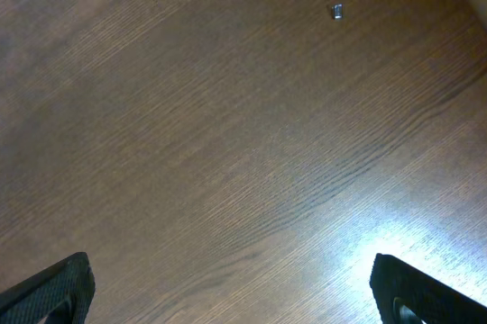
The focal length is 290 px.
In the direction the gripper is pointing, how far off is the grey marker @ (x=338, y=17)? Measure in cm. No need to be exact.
31 cm in the pointing direction.
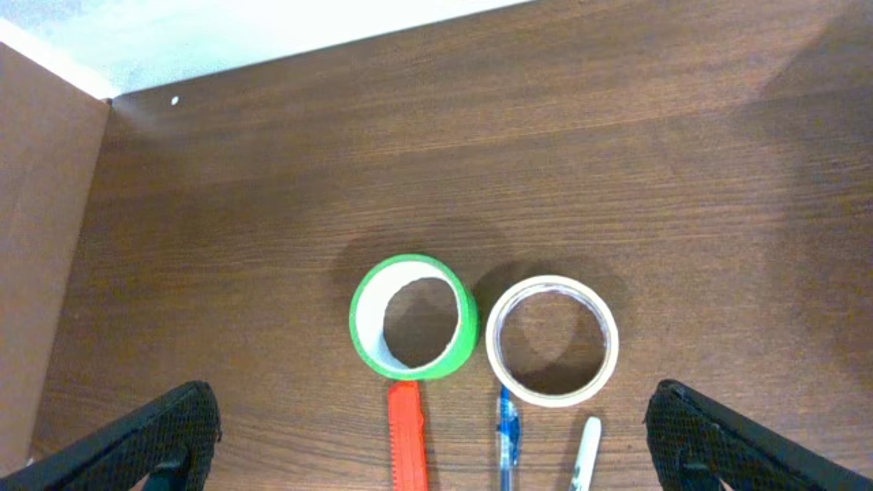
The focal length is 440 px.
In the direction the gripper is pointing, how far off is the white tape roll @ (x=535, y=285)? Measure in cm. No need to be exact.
21 cm in the pointing direction.
